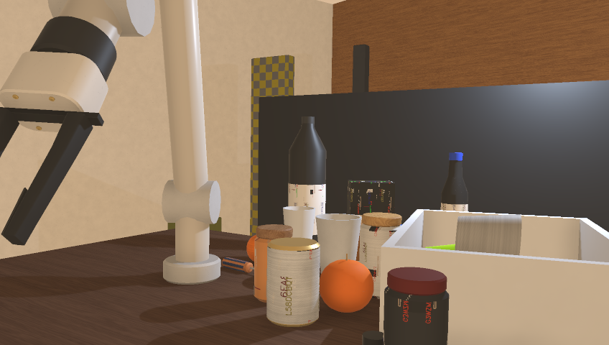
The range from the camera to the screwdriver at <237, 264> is 0.964 m.
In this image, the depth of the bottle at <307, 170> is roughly 1.137 m.
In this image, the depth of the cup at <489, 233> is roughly 0.711 m.
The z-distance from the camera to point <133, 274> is 0.932 m.
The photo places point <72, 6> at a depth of 0.503 m.
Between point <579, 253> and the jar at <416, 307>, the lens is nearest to the jar at <416, 307>.
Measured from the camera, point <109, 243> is 1.219 m away.
